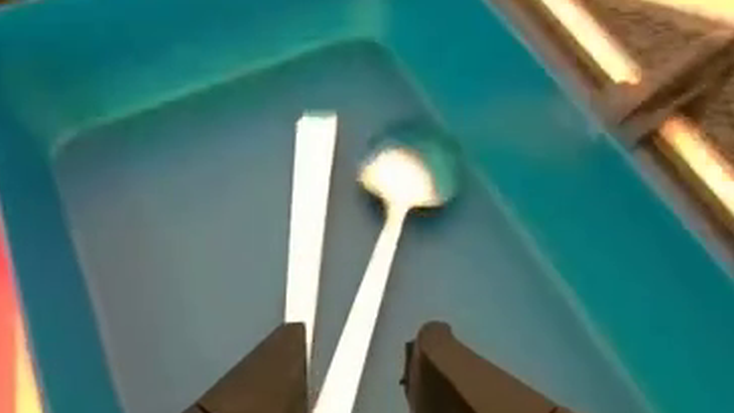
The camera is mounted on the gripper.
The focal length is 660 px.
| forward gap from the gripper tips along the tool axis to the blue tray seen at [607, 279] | 10.7 cm |
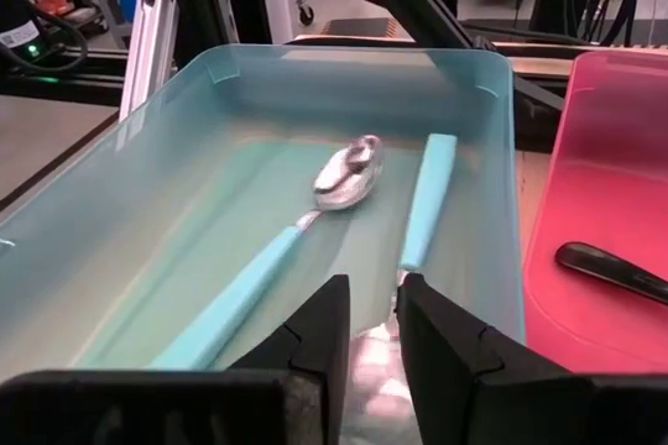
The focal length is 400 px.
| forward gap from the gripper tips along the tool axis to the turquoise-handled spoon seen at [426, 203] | 10.4 cm |
